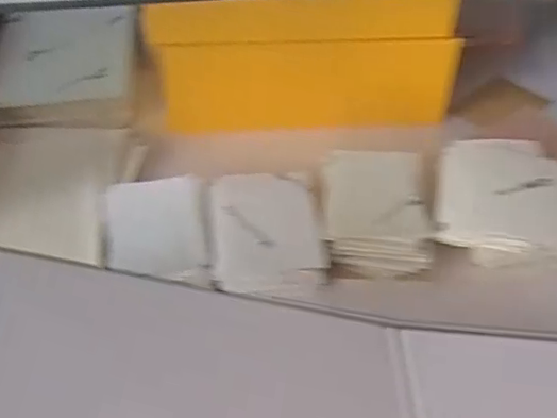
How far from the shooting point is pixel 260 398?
0.40 m

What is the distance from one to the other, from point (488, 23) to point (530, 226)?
36.9cm

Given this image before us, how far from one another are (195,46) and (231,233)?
212 millimetres

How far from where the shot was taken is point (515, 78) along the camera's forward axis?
803mm

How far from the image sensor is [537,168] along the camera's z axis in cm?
58.2

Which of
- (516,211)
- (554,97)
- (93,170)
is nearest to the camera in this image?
(516,211)

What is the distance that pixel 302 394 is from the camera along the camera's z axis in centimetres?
41.0

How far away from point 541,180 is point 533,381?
0.645ft

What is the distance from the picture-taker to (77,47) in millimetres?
784

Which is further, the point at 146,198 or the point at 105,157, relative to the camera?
the point at 105,157

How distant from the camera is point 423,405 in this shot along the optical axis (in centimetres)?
42.1

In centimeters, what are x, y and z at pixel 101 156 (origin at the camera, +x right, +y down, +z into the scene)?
(-18.7, -5.5, 67.6)

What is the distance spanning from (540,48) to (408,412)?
562 mm

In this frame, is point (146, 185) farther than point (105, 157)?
No

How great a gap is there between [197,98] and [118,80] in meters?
0.13

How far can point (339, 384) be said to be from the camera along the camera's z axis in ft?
1.38

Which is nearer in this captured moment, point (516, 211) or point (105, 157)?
point (516, 211)

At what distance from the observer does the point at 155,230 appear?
572 mm

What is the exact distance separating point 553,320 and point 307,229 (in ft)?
0.71

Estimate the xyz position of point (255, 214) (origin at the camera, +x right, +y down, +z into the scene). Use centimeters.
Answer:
(-2.0, 0.5, 56.1)

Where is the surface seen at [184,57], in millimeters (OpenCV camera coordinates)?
(-95, -152, 650)

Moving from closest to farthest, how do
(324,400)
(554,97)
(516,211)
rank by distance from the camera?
(324,400) < (516,211) < (554,97)

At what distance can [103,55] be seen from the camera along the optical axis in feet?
2.52
